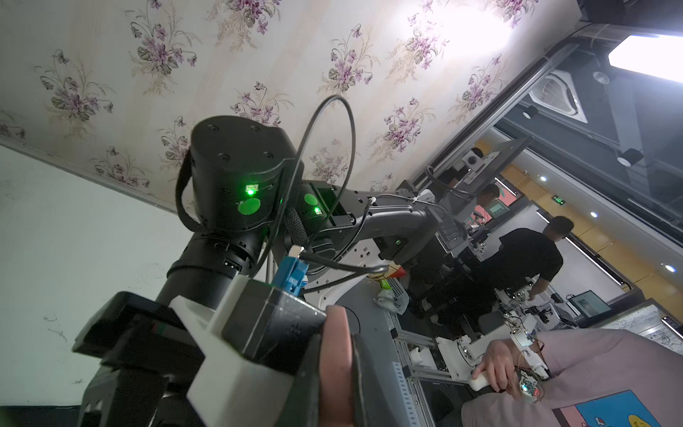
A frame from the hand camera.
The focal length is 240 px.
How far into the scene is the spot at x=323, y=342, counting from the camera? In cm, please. 8.4 centimeters.
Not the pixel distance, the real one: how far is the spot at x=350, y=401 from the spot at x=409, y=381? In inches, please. 35.0 inches.
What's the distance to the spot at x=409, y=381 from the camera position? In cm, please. 78.6 centimeters.
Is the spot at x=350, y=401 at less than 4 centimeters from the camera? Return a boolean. False
